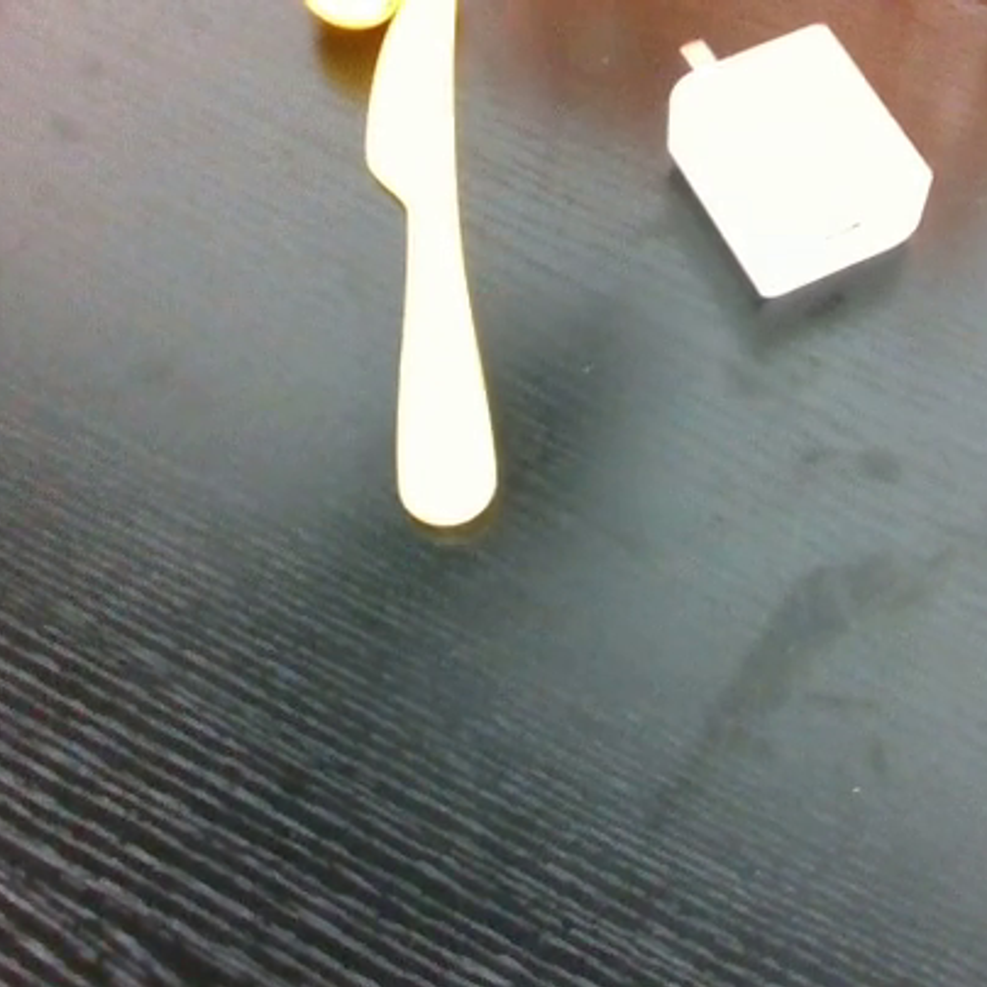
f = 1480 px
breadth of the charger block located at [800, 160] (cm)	5.0
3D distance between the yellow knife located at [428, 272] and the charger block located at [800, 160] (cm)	9.7
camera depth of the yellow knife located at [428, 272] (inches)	14.9
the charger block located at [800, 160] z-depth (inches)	14.4
